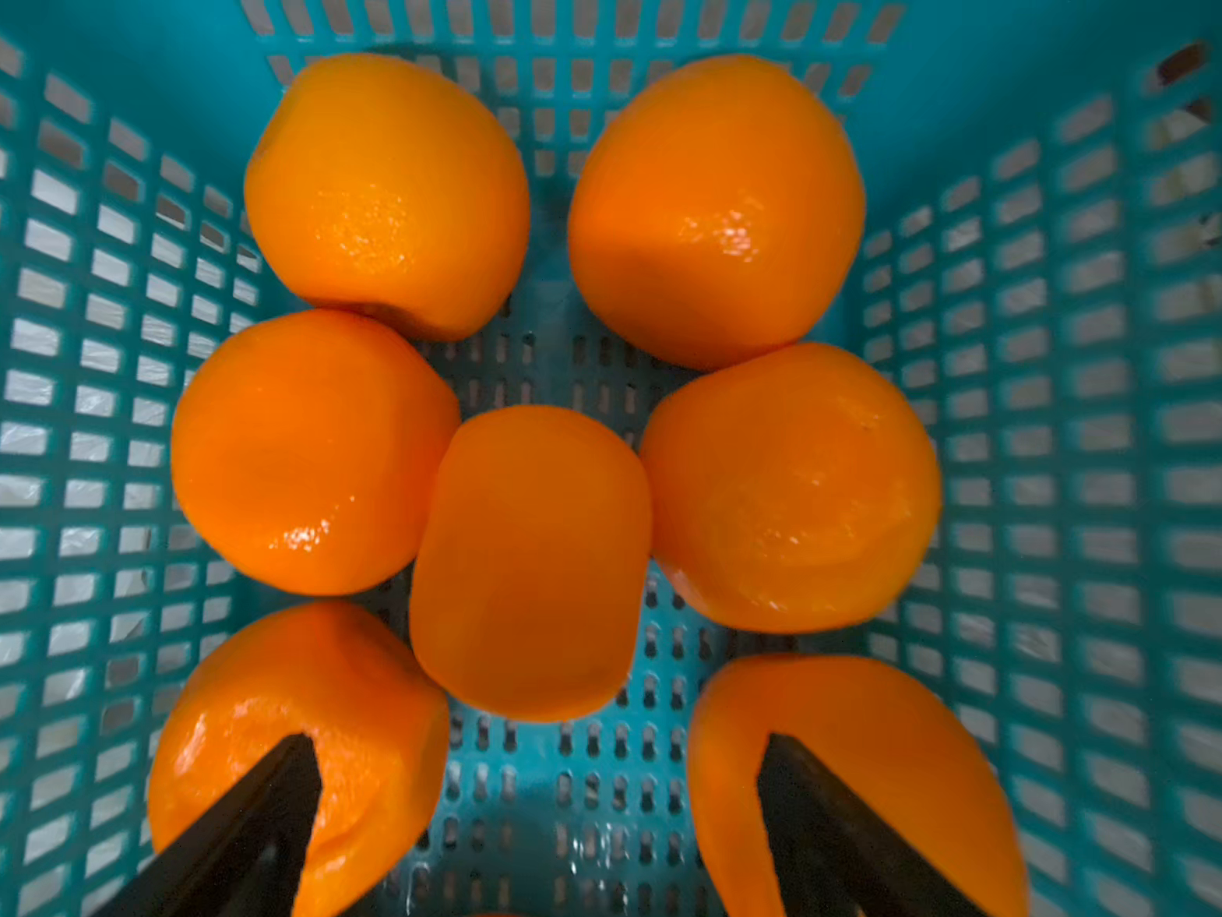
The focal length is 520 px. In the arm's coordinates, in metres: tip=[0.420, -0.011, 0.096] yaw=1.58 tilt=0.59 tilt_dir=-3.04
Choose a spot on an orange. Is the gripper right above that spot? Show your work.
Orange: at (717, 216)
Spot straight below the gripper: (543, 728)
Gap right in the picture ≈ 0.038 m
Gap up in the picture ≈ 0.105 m
Picture right, in the arm's axes = (cos(yaw), sin(yaw)) = (cos(1.58), sin(1.58)) = (-0.009, 1.000)
Picture up, in the arm's axes = (-sin(yaw), cos(yaw)) = (-1.000, -0.009)
Move = gap right * picture right + gap up * picture up = 0.038 * (-0.009, 1.000) + 0.105 * (-1.000, -0.009) = (-0.105, 0.037) m
New position = tip + move = (0.420, -0.011) + (-0.105, 0.037) = (0.315, 0.026) m
Distance to move = sqrt((-0.105)^2 + 0.037^2) = 0.111 m
Lined up (within 0.02 m)? 0.111 >= 0.02, so no
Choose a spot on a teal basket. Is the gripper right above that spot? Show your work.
Teal basket: at (26, 267)
Spot straight below the gripper: (543, 728)
Gap right in the picture ≈ -0.109 m
Gap up in the picture ≈ 0.090 m
Picture right, in the arm's axes = (cos(yaw), sin(yaw)) = (cos(1.58), sin(1.58)) = (-0.009, 1.000)
Picture up, in the arm's axes = (-sin(yaw), cos(yaw)) = (-1.000, -0.009)
Move = gap right * picture right + gap up * picture up = -0.109 * (-0.009, 1.000) + 0.090 * (-1.000, -0.009) = (-0.089, -0.110) m
New position = tip + move = (0.420, -0.011) + (-0.089, -0.110) = (0.331, -0.121) m
Distance to move = sqrt((-0.089)^2 + (-0.110)^2) = 0.141 m
Lined up (within 0.02 m)? 0.141 >= 0.02, so no
